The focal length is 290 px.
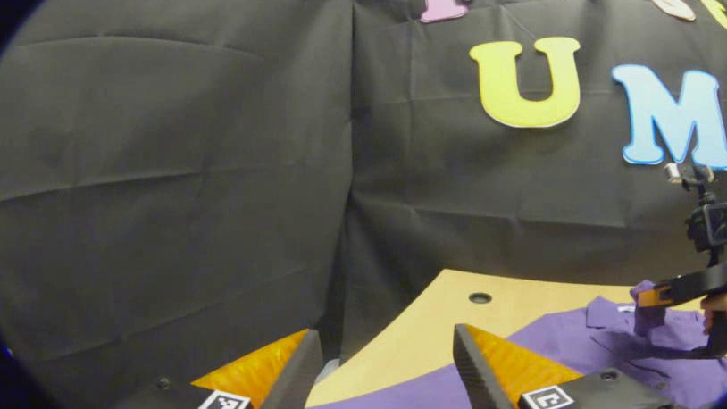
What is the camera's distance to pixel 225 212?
2.573 feet

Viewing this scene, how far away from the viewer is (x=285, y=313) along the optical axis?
925 millimetres

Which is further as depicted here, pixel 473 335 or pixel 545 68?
pixel 545 68

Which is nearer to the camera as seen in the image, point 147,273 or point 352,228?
point 147,273

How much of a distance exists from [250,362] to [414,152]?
0.97m

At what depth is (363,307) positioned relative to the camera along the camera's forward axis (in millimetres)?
1218

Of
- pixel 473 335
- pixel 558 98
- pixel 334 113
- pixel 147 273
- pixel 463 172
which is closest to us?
pixel 473 335

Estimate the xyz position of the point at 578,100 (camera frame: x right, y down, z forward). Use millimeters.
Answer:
(626, -350, 612)

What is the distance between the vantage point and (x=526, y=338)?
1.427ft

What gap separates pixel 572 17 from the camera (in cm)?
54.9

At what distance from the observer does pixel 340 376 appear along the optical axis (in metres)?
0.39

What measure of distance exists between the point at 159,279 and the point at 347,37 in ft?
4.50

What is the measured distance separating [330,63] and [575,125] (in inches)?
39.25

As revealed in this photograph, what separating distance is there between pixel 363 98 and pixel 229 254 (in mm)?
870

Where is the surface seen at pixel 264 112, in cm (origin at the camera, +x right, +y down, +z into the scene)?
(-33.8, -34.8, 88.2)

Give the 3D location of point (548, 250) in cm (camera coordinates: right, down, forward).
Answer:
(54.4, 15.8, 70.7)

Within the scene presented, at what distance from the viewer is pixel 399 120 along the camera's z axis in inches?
40.79

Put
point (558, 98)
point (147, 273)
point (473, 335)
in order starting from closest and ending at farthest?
point (473, 335) < point (147, 273) < point (558, 98)

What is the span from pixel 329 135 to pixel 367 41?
561 mm

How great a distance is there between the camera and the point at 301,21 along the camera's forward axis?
0.96m

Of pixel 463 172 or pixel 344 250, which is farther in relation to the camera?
pixel 344 250

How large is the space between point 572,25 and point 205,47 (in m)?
1.20

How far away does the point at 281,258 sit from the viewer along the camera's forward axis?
3.063 feet
